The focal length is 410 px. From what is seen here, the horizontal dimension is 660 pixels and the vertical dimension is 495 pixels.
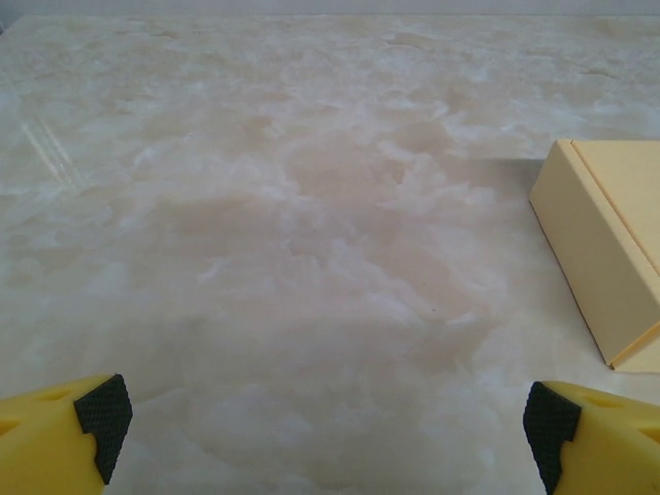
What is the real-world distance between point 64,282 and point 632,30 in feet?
1.637

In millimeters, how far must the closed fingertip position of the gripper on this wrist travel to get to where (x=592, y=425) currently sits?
52

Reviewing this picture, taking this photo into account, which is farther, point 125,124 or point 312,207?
point 125,124

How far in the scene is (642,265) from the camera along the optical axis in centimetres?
14.8

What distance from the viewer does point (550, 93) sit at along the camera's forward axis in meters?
0.303

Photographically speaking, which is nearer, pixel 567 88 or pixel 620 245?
pixel 620 245

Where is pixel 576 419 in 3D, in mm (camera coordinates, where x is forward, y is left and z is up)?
(76, -48, -32)

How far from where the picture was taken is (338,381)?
163mm

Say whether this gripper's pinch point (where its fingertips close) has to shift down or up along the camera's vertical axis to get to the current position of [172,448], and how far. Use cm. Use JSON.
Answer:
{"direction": "down", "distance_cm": 3.7}

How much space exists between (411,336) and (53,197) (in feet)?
0.690

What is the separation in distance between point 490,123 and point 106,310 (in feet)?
0.851

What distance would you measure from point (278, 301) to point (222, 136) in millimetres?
134

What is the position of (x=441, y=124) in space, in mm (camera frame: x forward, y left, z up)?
(275, -81, 86)

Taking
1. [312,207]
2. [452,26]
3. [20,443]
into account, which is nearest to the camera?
[20,443]

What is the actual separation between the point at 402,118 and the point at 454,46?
12.4 centimetres

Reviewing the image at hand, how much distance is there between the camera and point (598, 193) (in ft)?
0.570

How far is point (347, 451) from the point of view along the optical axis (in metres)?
0.146

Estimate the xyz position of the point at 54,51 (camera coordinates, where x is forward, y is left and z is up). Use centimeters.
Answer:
(34.0, 22.8, 17.0)

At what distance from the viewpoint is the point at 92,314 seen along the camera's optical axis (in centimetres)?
18.1

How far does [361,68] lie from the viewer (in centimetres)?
32.3

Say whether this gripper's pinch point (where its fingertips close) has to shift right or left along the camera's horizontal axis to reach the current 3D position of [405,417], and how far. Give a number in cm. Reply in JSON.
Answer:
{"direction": "right", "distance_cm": 3.1}

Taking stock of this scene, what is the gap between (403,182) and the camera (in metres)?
0.238

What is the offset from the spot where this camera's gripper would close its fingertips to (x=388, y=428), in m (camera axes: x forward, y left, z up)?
(0.058, -0.024, -0.032)

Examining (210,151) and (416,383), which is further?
(210,151)

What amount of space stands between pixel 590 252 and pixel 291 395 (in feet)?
0.463

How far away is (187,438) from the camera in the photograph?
0.148 m

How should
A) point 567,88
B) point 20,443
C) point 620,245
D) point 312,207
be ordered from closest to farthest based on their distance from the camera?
point 20,443, point 620,245, point 312,207, point 567,88
